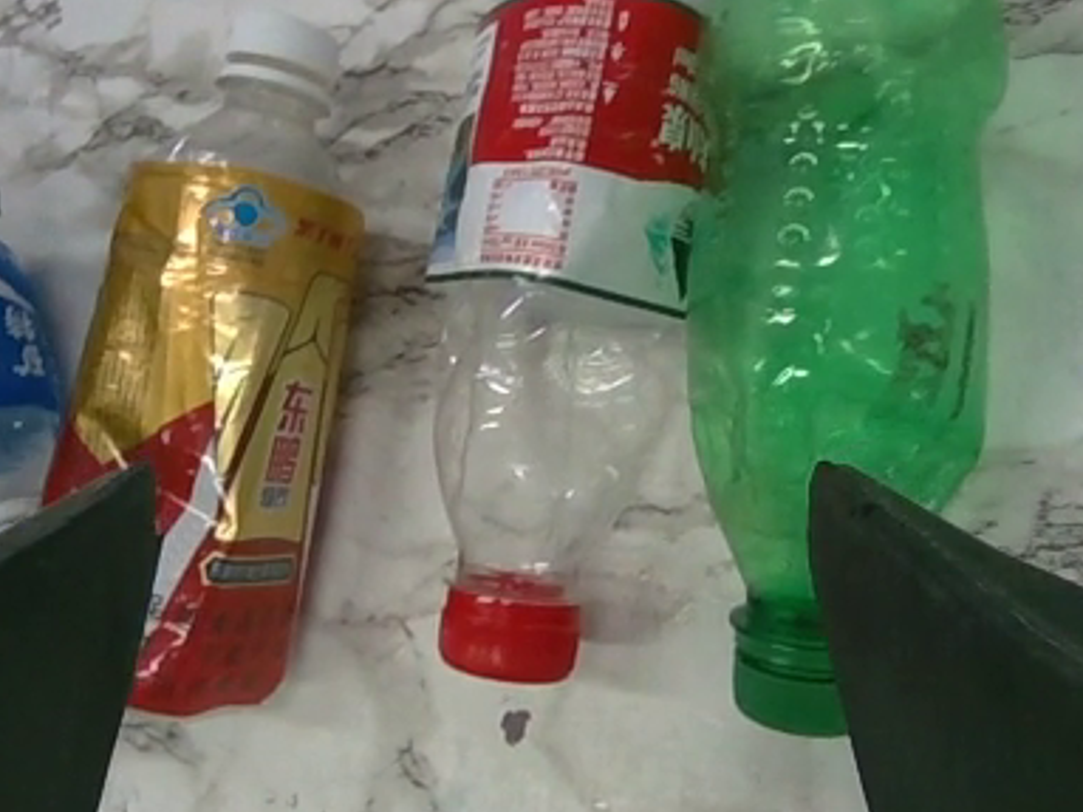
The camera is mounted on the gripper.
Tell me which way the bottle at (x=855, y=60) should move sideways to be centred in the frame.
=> left
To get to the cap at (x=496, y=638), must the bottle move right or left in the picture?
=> left
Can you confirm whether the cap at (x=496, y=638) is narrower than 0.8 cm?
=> no
